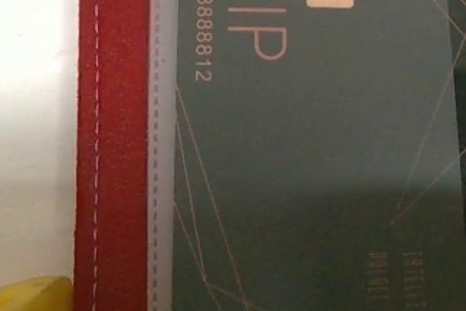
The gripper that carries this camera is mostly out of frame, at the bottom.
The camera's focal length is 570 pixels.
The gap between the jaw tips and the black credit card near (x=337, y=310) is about 4 millimetres.
